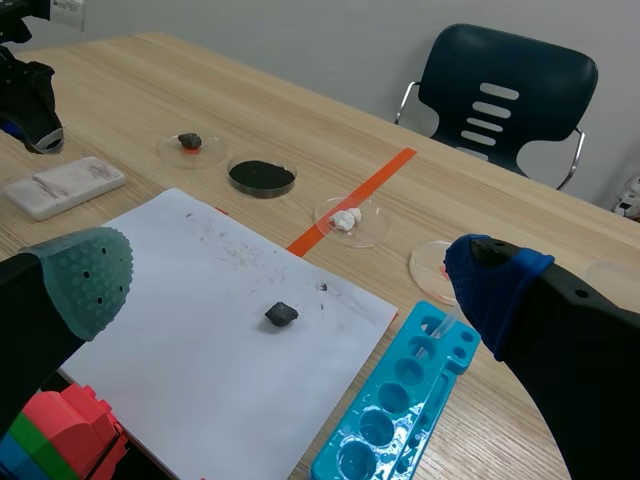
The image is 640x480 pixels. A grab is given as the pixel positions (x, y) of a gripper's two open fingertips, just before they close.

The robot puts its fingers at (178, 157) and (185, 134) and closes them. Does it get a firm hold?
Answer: Yes

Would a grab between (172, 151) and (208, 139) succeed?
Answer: Yes

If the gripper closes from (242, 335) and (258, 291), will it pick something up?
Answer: No

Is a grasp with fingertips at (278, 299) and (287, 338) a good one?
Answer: Yes

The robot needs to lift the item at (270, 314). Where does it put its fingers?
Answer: [[253, 316], [309, 322]]

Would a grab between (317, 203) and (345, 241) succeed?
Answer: No

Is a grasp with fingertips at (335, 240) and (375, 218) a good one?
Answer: No

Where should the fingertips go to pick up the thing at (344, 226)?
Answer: [[324, 231], [367, 212]]

